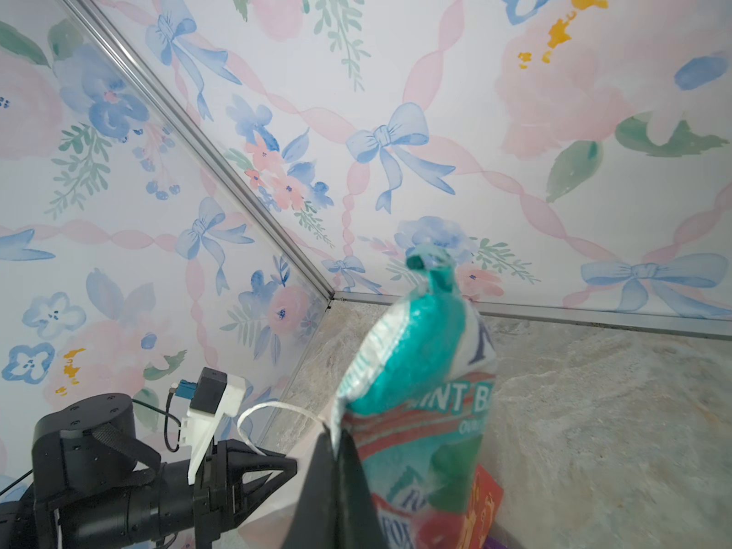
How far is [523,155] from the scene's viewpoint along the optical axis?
422mm

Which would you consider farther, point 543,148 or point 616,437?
point 616,437

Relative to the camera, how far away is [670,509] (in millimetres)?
380

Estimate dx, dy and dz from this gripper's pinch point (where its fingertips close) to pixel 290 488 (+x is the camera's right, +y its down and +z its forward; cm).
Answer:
(-7.7, 17.9, 25.1)

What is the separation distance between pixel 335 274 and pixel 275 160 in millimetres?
348

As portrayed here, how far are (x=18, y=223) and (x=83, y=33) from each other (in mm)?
337

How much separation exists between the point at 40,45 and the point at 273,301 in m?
0.622

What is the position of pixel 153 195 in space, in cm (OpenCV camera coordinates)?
(-43.3, -15.1, 58.7)

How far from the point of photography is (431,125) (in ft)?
1.438

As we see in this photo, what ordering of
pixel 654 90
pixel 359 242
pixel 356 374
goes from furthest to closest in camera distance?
pixel 359 242 → pixel 654 90 → pixel 356 374

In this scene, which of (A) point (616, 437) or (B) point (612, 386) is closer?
(A) point (616, 437)

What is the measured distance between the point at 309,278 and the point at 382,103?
55.2cm

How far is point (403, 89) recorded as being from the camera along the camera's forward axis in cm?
41.8

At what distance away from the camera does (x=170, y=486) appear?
0.911 ft

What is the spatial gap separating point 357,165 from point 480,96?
0.220 m

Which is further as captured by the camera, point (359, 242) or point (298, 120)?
point (359, 242)

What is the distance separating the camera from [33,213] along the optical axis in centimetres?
44.3

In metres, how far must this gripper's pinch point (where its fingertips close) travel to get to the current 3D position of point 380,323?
0.041

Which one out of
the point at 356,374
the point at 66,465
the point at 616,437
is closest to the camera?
the point at 356,374

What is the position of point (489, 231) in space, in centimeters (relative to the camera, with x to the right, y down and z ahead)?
(20.1, -6.6, 53.5)

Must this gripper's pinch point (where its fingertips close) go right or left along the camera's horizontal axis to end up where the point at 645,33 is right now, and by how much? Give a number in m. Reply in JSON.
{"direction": "right", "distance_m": 0.256}

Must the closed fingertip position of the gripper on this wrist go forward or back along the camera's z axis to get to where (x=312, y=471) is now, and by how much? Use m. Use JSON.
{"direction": "back", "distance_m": 0.019}

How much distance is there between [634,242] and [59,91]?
0.911m

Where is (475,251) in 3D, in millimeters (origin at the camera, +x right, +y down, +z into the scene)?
(194, -38, 583)

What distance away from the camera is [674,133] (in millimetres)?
348

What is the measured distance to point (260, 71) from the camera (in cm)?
48.0

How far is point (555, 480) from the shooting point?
43.5 cm
